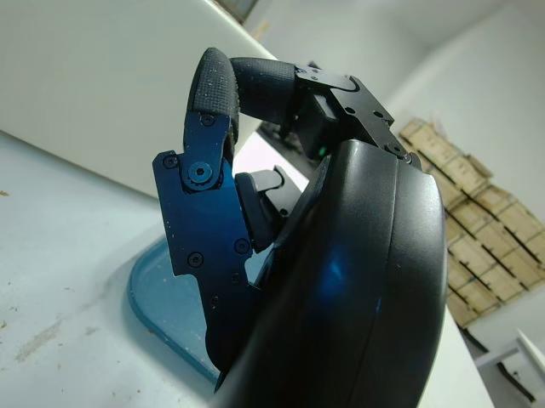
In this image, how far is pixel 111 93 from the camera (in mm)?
180

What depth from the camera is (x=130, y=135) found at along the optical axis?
200 millimetres

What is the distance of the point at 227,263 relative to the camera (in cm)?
6.8

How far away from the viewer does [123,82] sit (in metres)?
0.176

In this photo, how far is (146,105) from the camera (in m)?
0.189

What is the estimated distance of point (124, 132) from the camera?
19.8 centimetres

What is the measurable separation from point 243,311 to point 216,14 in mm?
176

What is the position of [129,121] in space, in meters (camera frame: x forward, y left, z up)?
(0.194, 0.103, 0.060)

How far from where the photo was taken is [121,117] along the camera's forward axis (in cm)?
19.1

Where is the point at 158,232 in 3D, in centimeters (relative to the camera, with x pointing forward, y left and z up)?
(21.4, 8.9, -2.6)

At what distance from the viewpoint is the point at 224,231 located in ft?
0.225

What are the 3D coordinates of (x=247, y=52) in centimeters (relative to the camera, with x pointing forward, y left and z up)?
(17.7, 1.3, 10.3)

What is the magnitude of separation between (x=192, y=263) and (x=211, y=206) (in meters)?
0.016

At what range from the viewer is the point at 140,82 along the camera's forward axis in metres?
0.178
